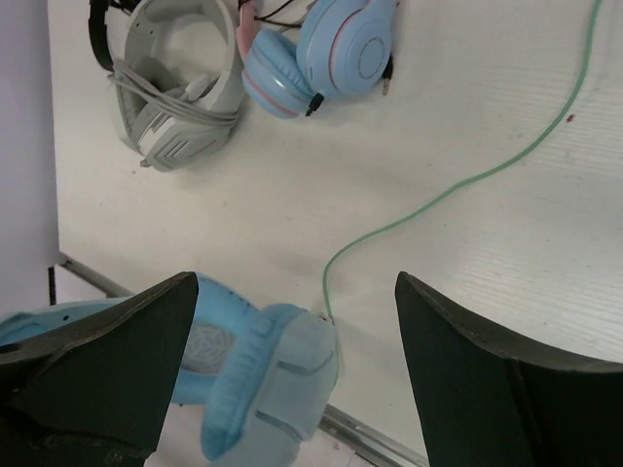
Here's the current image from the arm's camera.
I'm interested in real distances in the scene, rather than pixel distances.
I want to know how far the spot at pixel [133, 18] is from the spot at pixel [435, 268].
=> ~443 mm
I want to know how far the spot at pixel [160, 386] is from the spot at pixel [130, 197].
=> ~565 mm
I want to know how far the spot at pixel [416, 325] is from the spot at pixel [82, 174].
=> ~728 mm
How far back from the lens is the spot at pixel [438, 326]?
=> 102 mm, roughly.
The spot at pixel [133, 18] vs the spot at pixel [435, 268]: how much deeper into the scene is the first?
=> 81 mm behind.
Along the viewing direction, how far away is the spot at pixel [82, 174]?
=> About 680 mm from the camera.
Distance from camera to the spot at pixel [160, 386]: does it exceed 90 mm? Reply YES or NO.
=> YES
